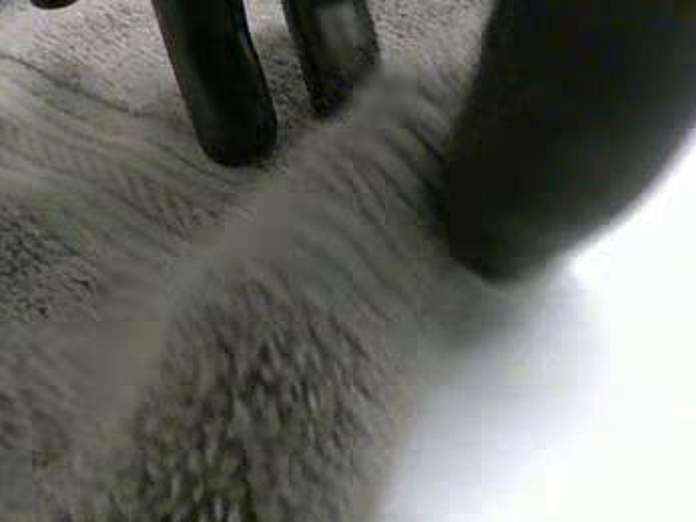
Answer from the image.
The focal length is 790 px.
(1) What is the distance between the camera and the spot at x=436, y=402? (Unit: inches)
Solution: I'd say 3.7in.
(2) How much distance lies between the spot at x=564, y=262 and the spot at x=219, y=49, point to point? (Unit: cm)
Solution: ~6.8cm
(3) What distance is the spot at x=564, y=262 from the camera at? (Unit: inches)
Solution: Maybe 4.3in.
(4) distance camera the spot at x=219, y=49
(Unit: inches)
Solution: Roughly 5.2in from the viewpoint.
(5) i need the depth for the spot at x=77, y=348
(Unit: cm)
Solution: It's roughly 10.9cm from the lens.
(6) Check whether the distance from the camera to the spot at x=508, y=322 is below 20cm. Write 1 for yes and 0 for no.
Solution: 1
